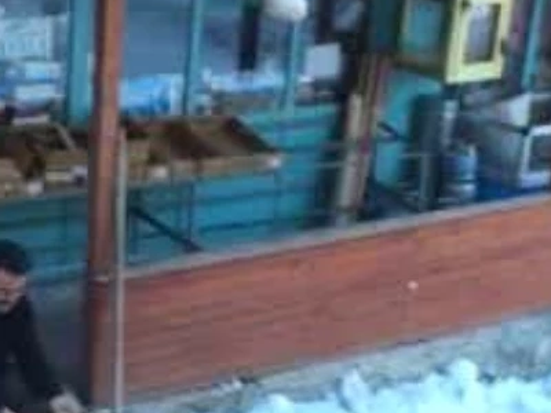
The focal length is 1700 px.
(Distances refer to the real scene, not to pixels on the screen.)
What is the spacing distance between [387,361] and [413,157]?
7.30 feet

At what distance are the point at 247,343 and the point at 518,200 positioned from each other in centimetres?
220

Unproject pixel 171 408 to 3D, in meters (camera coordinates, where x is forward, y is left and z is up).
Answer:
(9.56, 0.59, -1.14)

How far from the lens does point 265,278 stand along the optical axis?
970 cm

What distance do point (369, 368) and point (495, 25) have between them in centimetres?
272

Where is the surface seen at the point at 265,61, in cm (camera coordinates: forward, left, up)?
(1147, 7, 98)

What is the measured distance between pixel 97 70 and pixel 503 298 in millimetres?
3560

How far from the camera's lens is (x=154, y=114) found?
11.0 metres

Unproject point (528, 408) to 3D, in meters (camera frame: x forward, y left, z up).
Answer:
(10.41, -1.55, -1.23)

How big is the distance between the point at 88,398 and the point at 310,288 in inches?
59.1

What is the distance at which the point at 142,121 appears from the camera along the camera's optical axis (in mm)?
10796

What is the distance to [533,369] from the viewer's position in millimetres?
11179

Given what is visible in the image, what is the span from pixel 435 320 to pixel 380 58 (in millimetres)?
2071

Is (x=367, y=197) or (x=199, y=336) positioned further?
(x=367, y=197)

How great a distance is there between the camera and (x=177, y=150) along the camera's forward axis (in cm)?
1072

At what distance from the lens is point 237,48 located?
1132 centimetres

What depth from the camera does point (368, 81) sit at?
11793mm

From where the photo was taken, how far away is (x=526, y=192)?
1211cm

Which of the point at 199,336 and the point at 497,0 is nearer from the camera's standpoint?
the point at 199,336

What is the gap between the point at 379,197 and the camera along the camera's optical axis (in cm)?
1211

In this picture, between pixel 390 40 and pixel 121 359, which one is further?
pixel 390 40
